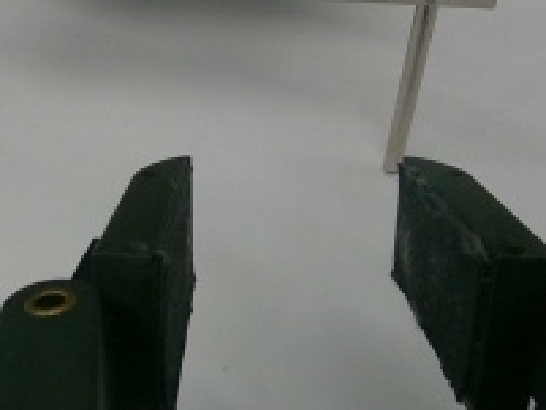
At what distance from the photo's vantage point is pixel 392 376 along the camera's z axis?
157mm

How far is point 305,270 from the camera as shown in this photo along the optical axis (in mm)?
177

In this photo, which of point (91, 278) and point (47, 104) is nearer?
point (91, 278)

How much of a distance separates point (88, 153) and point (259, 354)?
3.88 inches

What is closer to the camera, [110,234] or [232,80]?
[110,234]

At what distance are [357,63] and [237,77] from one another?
0.05 m

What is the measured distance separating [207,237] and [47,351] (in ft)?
0.41

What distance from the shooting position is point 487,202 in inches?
3.32

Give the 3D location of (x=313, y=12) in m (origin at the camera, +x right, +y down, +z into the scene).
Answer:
(0.018, -0.085, 0.257)

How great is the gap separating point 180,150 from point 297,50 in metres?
0.07

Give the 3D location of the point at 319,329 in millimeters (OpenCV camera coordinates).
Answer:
(12, 34, 165)

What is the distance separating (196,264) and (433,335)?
0.10 meters

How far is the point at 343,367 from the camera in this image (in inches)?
6.23

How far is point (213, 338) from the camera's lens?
16.5 centimetres

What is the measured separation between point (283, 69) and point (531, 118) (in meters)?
0.09

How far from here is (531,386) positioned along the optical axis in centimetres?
7.8

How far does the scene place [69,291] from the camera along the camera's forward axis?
7.0 cm

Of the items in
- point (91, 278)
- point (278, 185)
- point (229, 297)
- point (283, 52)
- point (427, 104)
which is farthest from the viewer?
point (283, 52)

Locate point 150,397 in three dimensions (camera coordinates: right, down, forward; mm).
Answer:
(-16, 25, 77)

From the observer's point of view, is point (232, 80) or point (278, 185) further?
point (232, 80)

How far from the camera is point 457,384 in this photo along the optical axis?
3.22 inches

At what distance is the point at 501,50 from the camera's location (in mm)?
234

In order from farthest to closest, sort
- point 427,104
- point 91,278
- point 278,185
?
point 427,104 → point 278,185 → point 91,278
